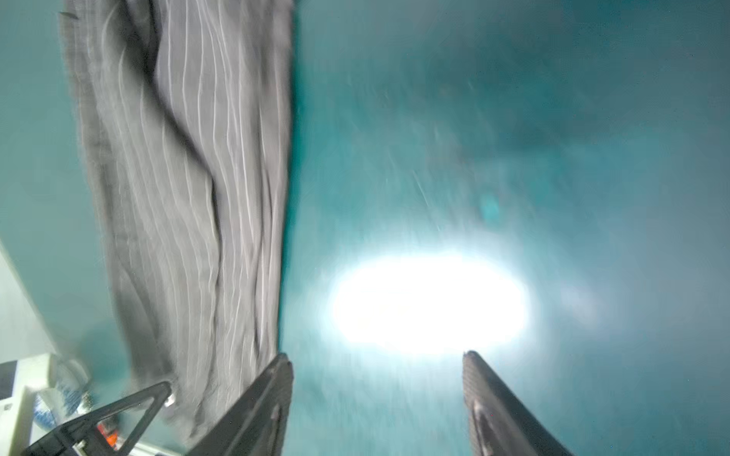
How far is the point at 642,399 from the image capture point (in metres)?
0.17

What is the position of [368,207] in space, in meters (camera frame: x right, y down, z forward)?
(0.003, -0.015, 0.193)

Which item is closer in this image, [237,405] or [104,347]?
[237,405]

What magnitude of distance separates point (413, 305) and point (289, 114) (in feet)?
0.55

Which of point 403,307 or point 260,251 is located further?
point 260,251

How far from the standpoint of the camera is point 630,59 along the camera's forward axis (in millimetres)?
122

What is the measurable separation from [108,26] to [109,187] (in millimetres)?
153

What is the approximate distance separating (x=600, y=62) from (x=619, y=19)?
0.02 metres

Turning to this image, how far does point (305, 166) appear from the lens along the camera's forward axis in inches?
7.95

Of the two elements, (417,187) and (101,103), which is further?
(101,103)

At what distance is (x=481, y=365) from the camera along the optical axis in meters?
0.08

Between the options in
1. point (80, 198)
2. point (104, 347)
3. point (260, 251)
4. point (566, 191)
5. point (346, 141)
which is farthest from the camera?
point (104, 347)

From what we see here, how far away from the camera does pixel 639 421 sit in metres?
0.17

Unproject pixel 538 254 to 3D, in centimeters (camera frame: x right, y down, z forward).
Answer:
(11.0, 1.5, 16.2)

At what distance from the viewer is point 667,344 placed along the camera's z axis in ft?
0.50

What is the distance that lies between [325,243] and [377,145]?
0.09 m

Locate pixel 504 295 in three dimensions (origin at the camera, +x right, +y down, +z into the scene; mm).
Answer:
(96, 43, 178)

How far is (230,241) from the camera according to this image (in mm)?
252

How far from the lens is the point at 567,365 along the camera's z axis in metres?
0.18

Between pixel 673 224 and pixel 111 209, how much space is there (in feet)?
1.62

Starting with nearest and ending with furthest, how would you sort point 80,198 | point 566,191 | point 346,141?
point 566,191
point 346,141
point 80,198

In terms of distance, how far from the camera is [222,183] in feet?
0.77

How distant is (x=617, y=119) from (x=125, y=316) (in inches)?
21.64
